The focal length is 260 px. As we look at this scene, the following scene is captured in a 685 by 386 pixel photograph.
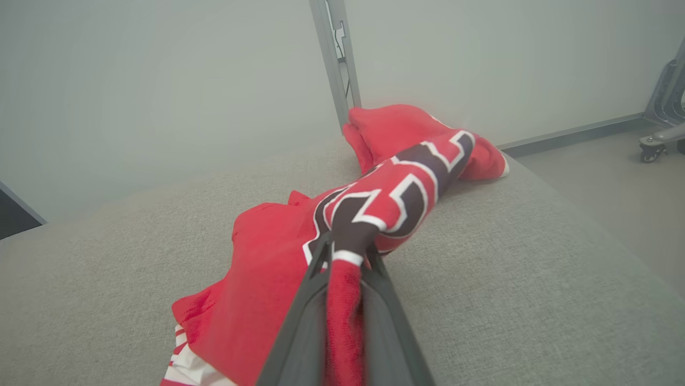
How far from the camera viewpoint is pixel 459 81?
66.2 centimetres

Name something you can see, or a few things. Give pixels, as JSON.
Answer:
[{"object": "red cloth", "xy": [343, 299]}]

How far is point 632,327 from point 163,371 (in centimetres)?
31.1

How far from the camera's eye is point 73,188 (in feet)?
2.30

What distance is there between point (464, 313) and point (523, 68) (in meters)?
0.74

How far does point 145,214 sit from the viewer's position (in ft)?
1.29

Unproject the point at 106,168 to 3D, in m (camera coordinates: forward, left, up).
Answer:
(0.682, 0.623, 0.126)

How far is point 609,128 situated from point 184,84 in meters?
1.28

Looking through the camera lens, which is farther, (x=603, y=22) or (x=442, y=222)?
(x=603, y=22)

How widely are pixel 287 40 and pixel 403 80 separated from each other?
0.29m

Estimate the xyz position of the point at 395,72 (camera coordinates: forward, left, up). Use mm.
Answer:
(641, -130, 349)

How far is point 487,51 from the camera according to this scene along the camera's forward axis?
623 millimetres

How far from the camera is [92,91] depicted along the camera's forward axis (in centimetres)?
58.0

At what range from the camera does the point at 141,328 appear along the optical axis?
0.23 meters

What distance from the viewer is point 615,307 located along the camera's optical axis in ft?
0.52

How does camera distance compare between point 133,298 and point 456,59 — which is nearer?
point 133,298

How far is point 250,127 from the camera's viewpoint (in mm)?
675

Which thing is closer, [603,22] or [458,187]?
[458,187]
